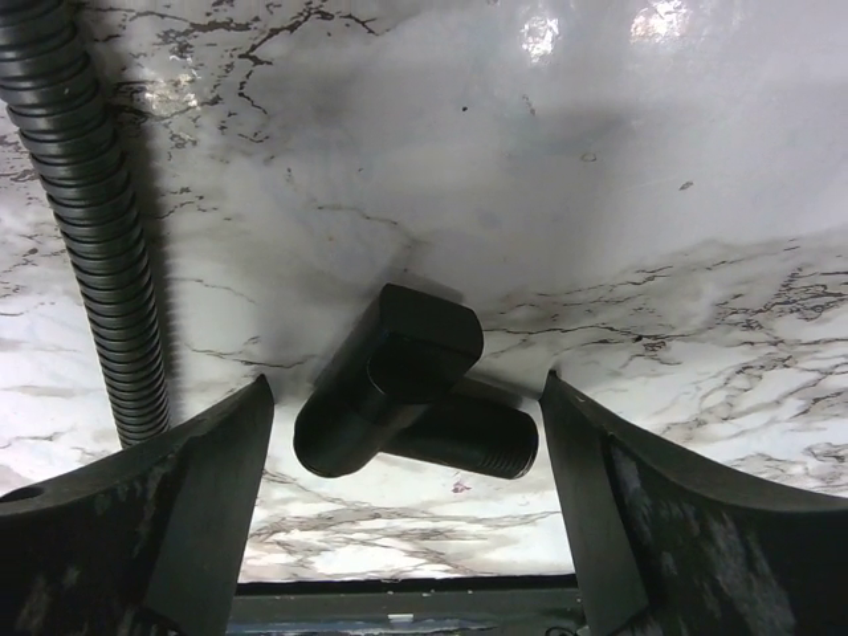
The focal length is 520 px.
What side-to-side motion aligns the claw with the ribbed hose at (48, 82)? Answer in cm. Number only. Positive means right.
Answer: -5.2
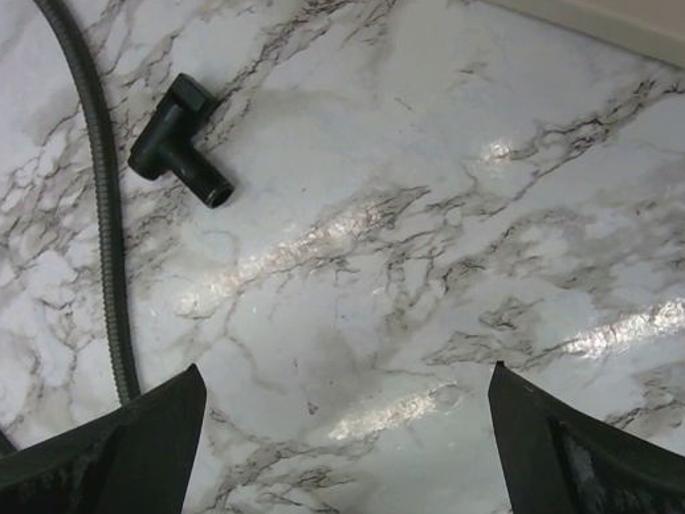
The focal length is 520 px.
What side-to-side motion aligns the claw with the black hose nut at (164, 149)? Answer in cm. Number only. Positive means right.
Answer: -11.2
